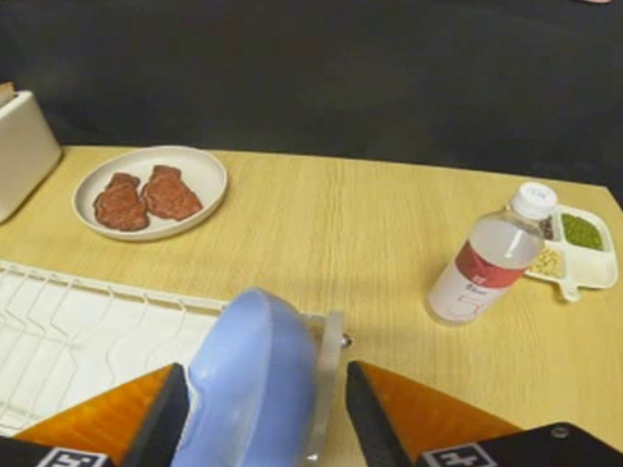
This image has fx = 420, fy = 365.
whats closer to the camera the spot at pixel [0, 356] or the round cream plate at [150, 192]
The spot at pixel [0, 356].
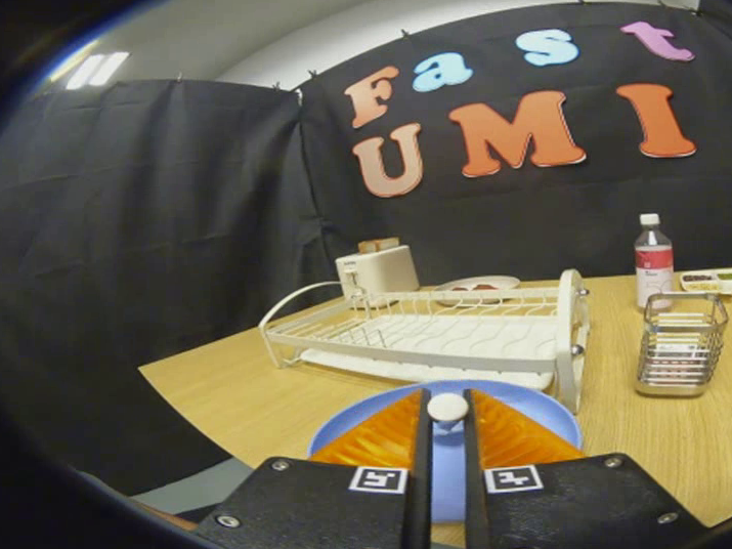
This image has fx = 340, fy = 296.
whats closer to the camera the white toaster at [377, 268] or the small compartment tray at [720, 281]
The small compartment tray.
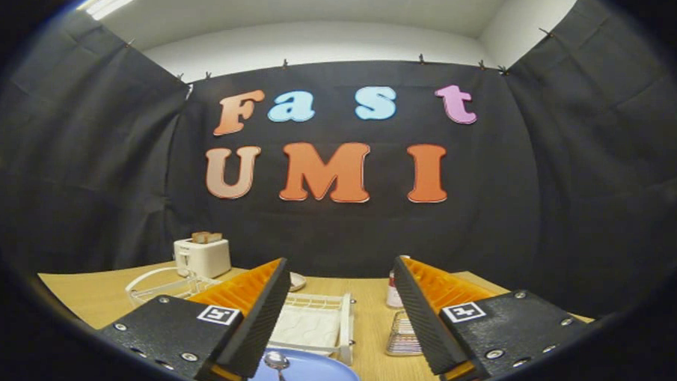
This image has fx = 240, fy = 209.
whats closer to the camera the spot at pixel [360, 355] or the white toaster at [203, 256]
The spot at pixel [360, 355].
